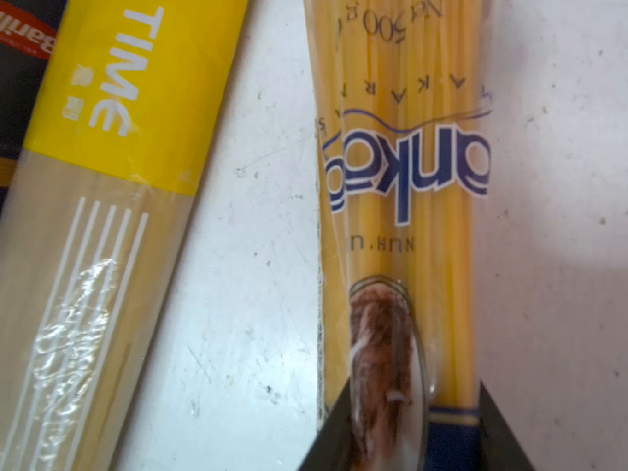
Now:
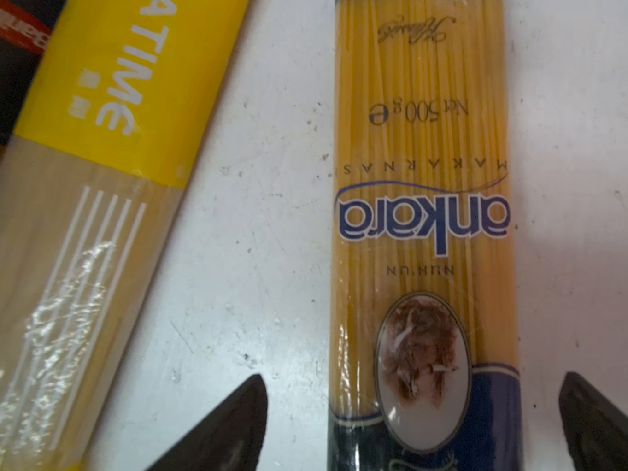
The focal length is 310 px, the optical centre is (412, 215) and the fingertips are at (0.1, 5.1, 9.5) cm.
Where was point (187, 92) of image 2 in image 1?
[186, 81]
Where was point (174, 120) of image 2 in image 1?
[174, 115]
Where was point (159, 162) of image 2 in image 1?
[159, 165]
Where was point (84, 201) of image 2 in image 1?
[80, 213]
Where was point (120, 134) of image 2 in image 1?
[115, 135]
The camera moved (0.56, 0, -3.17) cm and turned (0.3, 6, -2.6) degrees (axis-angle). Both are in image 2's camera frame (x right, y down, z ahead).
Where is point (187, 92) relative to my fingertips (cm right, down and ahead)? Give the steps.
In image 1: (186, 81)
Lens distortion: small
With the camera's turn undone = (186, 81) rotated by (-0.3, -6, 2.6) degrees = (140, 60)
Shift in x = 140 − 187 = -47 px
Pixels from centre = 140 − 412 = -272 px
Depth = (focal length × move right − pixels from centre × move ahead) / shift = (310 × 0.56 − (-272) × (-3.17)) / (-47) = (173.6 − 862.24) / (-47) = -688.64 / (-47) = 14.7 cm
Right of the camera ≈ -10.7 cm
Down from the camera ≈ -5.4 cm
Offset = (right, down, depth) − fingertips = (-10.7, -5.4, 14.7) − (0.1, 5.1, 9.5) = (-10.8, -10.5, 5.2) cm
Between the fingers? no
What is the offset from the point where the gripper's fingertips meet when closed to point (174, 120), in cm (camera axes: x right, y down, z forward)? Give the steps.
In image 1: (174, 115)
Lens distortion: small
With the camera's turn undone = (174, 115) rotated by (-0.3, -6, 2.6) degrees = (124, 95)
Shift in x = 124 − 174 = -50 px
Pixels from centre = 124 − 412 = -288 px
Depth = (focal length × move right − pixels from centre × move ahead) / shift = (310 × 0.56 − (-288) × (-3.17)) / (-50) = (173.6 − 912.96) / (-50) = -739.36 / (-50) = 14.8 cm
Right of the camera ≈ -11.3 cm
Down from the camera ≈ -4.2 cm
Offset = (right, down, depth) − fingertips = (-11.3, -4.2, 14.8) − (0.1, 5.1, 9.5) = (-11.4, -9.3, 5.3) cm
Between the fingers? no
